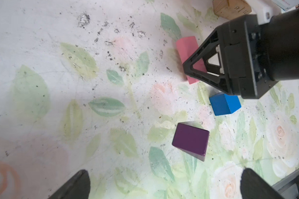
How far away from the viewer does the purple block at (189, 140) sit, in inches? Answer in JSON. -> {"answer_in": 8.1}
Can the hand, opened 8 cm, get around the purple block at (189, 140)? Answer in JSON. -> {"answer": true}
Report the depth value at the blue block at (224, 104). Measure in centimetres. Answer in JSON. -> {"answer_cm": 24.2}
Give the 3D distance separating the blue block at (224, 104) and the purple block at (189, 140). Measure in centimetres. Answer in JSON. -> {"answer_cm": 7.7}
